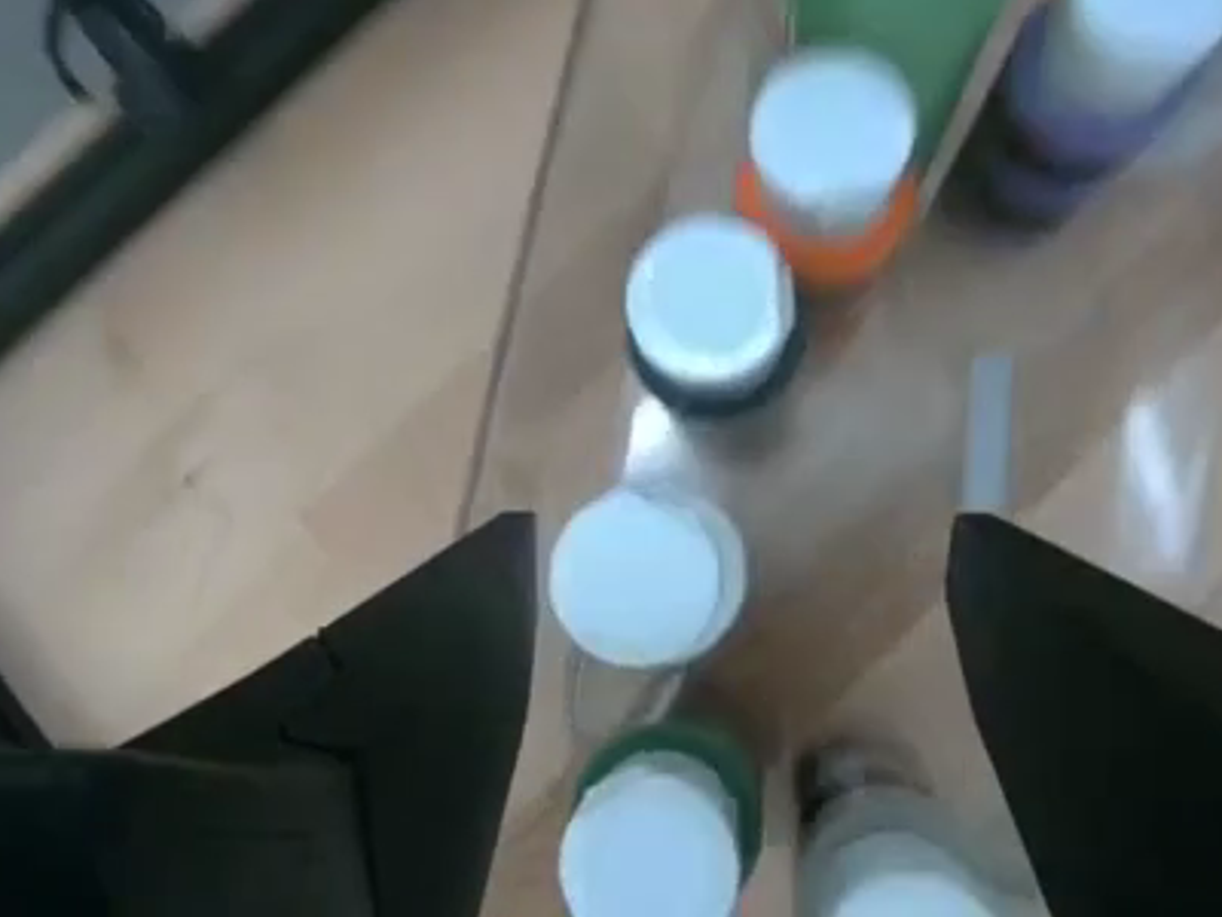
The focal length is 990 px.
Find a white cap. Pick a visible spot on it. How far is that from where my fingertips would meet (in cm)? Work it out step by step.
Where the fingertips would meet: pixel (766, 552), depth: about 11.0 cm
White cap: pixel (646, 573), depth: about 15.4 cm
Forward = object depth - fingertip depth = 15.4 - 11.0 = 4.4 cm
Right of the fingertips: about -1.5 cm
Down from the fingertips: about 1.1 cm
Total distance = sqrt(forward^2 + right^2 + down^2) = sqrt(4.4^2 + (-1.5)^2 + 1.1^2) = 4.8 cm
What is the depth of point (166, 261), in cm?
28.2
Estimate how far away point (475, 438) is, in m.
0.265
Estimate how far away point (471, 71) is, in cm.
28.2
